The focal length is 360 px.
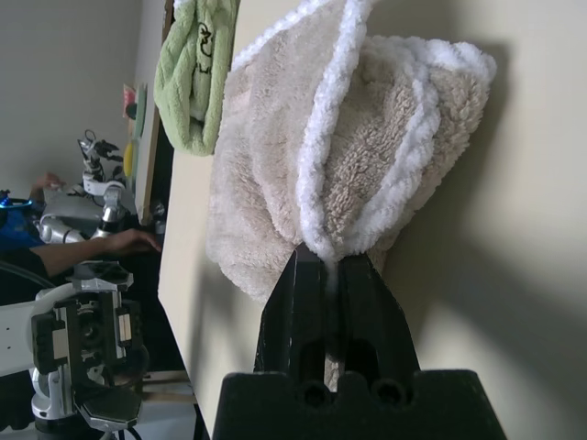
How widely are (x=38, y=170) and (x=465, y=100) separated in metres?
2.251

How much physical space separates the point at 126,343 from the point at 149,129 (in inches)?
40.01

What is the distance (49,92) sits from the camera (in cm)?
180.8

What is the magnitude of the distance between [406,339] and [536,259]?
0.042 m

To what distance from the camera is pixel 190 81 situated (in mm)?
374

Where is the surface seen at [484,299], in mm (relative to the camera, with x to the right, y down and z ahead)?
(58, 23, 106)

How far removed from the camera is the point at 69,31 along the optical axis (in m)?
1.765

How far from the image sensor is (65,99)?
6.048 feet

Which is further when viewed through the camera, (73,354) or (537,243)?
(73,354)

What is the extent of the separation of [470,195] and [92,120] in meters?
2.179

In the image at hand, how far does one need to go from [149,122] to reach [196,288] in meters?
0.902

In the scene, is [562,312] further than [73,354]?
No

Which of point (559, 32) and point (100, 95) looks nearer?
point (559, 32)

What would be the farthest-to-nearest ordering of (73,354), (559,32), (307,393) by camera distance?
(73,354) → (559,32) → (307,393)

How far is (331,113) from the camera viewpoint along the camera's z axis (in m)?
0.114

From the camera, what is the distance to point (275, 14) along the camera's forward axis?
0.867 ft

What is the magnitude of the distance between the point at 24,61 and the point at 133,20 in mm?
556

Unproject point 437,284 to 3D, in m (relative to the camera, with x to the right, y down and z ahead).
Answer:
(0.050, 0.022, 0.123)

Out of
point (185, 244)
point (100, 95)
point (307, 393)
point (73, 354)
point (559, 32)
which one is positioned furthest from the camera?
point (100, 95)

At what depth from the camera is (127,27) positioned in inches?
72.80

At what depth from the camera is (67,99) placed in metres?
1.847

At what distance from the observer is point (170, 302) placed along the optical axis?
518 millimetres

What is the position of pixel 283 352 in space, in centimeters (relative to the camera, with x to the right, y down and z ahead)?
(-0.1, 2.9, 7.9)
